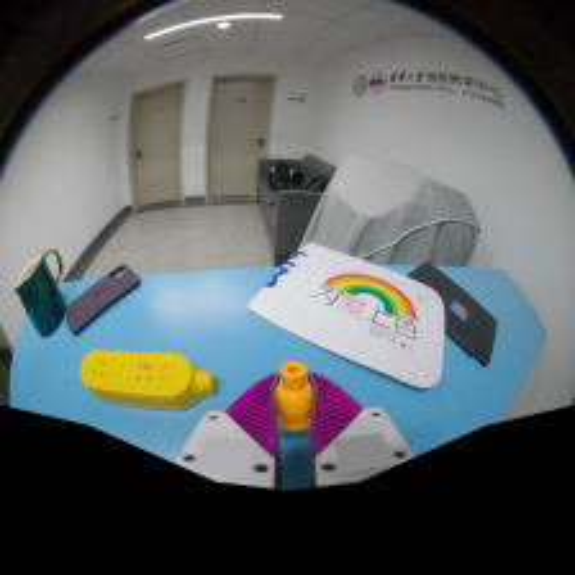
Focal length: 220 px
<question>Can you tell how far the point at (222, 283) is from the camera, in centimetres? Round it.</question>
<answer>35 centimetres.</answer>
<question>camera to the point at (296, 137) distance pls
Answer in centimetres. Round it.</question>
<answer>277 centimetres.</answer>
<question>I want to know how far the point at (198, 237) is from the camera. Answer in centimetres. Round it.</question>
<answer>224 centimetres.</answer>
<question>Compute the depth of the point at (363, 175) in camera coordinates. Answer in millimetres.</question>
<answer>795 millimetres.</answer>
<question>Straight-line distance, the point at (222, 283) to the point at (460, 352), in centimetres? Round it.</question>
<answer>42 centimetres.</answer>
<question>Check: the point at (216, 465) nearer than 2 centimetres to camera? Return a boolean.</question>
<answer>False</answer>
